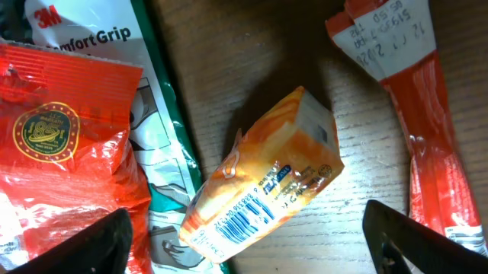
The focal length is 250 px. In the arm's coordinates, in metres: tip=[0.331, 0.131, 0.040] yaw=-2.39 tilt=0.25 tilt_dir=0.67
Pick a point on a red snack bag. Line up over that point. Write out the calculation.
Red snack bag: at (72, 175)
Going straight down, the gripper lands at: (241, 226)
Gap right in the picture ~ -0.080 m
Gap up in the picture ~ 0.008 m
Picture right, in the arm's axes = (cos(yaw), sin(yaw)) = (cos(-2.39), sin(-2.39)) = (-0.731, -0.683)
Picture up, in the arm's axes = (-sin(yaw), cos(yaw)) = (0.683, -0.731)
Move = gap right * picture right + gap up * picture up = -0.080 * (-0.731, -0.683) + 0.008 * (0.683, -0.731) = (0.064, 0.049) m
Target = tip + move = (0.331, 0.131) + (0.064, 0.049) = (0.395, 0.180) m
Distance to move = sqrt(0.064**2 + 0.049**2) = 0.081 m
Lined up before moving (within 0.02 m)? 0.081 >= 0.02, so no
